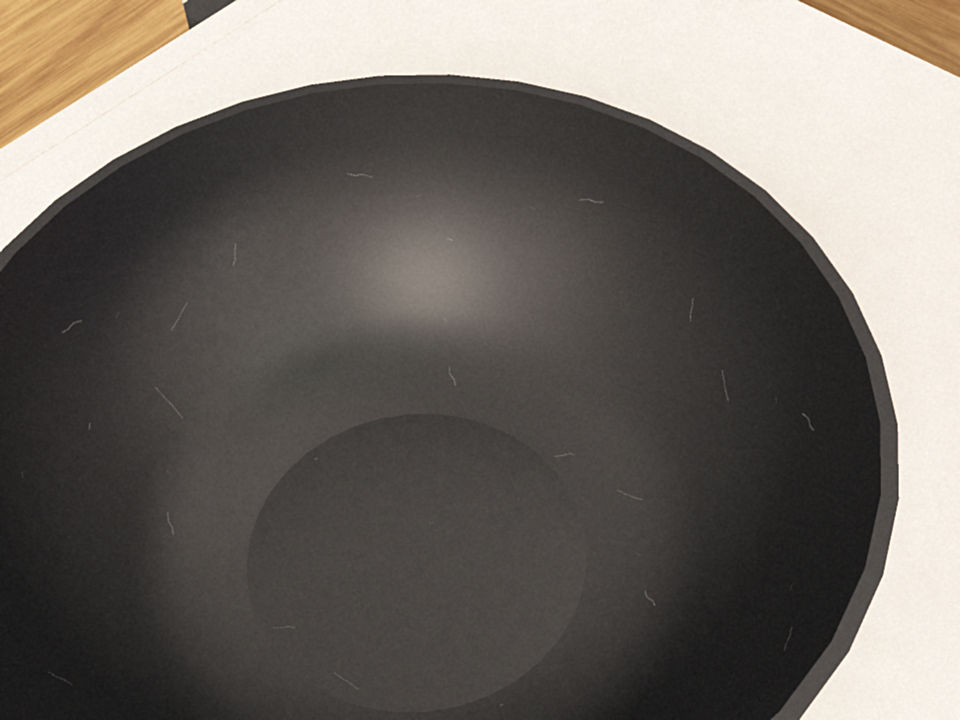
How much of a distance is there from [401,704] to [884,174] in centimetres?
19.3

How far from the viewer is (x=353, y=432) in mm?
301

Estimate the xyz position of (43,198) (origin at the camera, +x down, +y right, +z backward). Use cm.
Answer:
(-4.3, -11.6, -35.5)

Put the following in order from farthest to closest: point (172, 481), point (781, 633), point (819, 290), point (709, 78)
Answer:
point (709, 78), point (172, 481), point (819, 290), point (781, 633)

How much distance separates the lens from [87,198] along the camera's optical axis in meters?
0.273

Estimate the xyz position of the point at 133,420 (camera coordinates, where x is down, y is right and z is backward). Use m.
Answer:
(0.013, -0.074, -0.284)

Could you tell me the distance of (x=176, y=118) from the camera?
0.374 metres

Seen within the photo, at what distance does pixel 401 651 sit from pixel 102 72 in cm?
90.5

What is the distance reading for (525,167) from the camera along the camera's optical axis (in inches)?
11.69

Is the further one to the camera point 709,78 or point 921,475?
point 709,78

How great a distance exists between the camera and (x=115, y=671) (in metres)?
0.248

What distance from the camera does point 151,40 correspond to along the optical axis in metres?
1.101

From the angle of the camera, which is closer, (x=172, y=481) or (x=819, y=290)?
(x=819, y=290)

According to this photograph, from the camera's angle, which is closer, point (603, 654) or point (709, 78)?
point (603, 654)

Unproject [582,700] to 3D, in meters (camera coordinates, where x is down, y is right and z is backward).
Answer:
(0.066, 0.020, -0.257)

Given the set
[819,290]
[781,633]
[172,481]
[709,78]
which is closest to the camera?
[781,633]

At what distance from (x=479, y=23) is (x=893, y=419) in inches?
8.31

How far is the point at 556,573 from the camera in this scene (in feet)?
0.911

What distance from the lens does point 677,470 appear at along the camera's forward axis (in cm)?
28.1

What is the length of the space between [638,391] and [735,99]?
0.119 m

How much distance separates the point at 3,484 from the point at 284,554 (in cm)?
5.9

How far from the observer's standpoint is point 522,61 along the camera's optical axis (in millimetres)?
386

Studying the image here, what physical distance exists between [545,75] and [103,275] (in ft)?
0.507
